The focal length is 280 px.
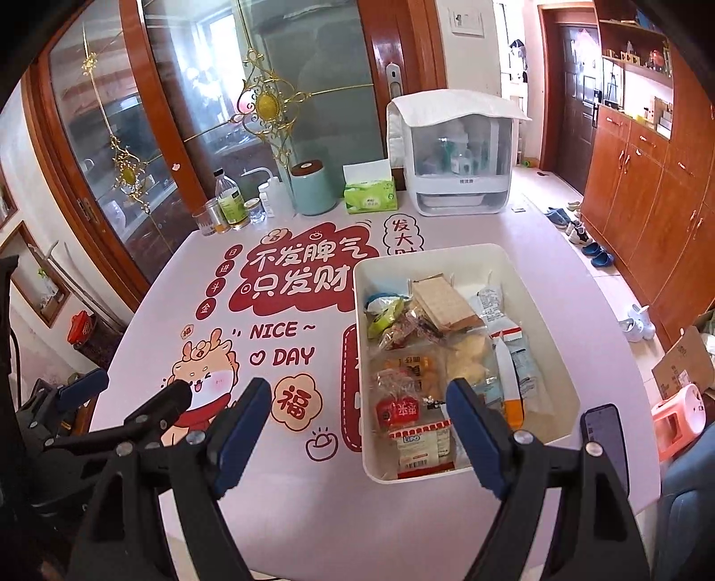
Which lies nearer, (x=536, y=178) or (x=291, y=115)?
(x=291, y=115)

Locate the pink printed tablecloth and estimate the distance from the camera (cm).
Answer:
(286, 501), 27.7 cm

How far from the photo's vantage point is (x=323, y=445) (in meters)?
0.325

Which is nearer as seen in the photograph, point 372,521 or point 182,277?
point 372,521

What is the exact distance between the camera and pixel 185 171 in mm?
672

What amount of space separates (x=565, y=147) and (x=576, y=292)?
292.6 cm

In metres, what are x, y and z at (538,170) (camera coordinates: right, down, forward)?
(2.076, -1.579, 2.344)

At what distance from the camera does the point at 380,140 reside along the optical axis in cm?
66.4

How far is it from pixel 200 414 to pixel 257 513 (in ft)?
0.634

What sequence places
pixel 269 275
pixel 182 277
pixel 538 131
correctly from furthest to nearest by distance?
1. pixel 538 131
2. pixel 182 277
3. pixel 269 275

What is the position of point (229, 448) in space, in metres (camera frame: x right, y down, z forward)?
(-0.042, 0.046, 0.073)

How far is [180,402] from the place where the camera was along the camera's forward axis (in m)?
0.122

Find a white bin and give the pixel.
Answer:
(542, 313)

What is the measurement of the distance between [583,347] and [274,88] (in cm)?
90.7

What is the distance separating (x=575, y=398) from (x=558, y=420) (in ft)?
0.143

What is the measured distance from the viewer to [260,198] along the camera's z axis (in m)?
0.719

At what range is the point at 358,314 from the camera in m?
0.354

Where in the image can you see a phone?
(603,438)

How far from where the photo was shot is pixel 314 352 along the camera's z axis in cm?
42.6

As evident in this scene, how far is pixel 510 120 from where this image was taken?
0.413m
